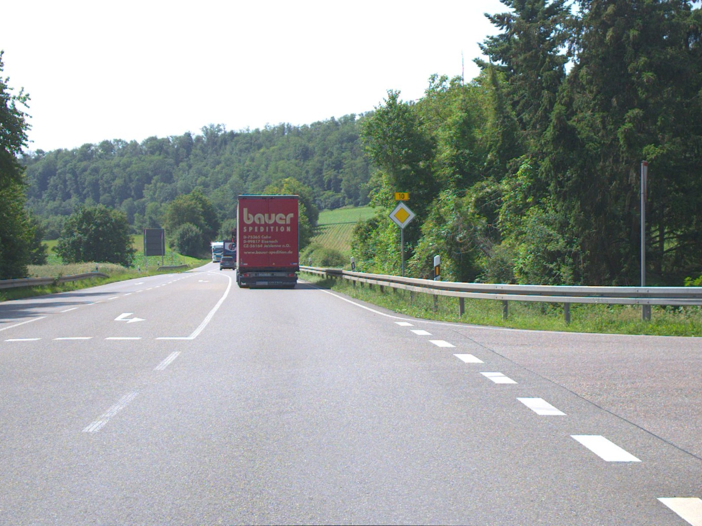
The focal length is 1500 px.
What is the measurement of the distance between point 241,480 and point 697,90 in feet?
136

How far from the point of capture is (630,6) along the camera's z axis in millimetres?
41933

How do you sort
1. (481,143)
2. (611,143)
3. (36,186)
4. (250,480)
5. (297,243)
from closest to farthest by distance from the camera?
1. (250,480)
2. (611,143)
3. (297,243)
4. (481,143)
5. (36,186)

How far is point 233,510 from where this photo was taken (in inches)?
332

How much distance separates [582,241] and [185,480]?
33.5 metres

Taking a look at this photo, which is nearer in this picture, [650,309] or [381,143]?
[650,309]

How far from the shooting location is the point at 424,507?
8.62 metres

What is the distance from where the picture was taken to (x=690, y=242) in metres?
42.8

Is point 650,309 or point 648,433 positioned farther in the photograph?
point 650,309

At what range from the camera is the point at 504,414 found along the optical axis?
13.2 m

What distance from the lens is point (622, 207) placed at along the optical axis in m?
41.3

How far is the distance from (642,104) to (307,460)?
33.2 meters

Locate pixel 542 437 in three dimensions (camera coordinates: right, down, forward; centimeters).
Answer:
(149, 136, 1176)

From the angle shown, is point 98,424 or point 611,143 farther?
point 611,143

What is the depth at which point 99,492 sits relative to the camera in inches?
359

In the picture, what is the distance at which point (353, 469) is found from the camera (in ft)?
32.9

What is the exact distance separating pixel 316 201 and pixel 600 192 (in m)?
22.8

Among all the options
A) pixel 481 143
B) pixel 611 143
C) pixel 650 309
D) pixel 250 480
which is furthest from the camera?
pixel 481 143

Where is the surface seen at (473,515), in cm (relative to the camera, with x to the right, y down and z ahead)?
(68, 139, 836)

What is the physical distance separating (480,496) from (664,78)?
108ft

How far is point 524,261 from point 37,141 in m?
25.3

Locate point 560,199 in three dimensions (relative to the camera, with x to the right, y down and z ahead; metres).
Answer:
(6.19, -1.88, 44.51)

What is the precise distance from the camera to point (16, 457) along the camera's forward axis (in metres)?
10.5
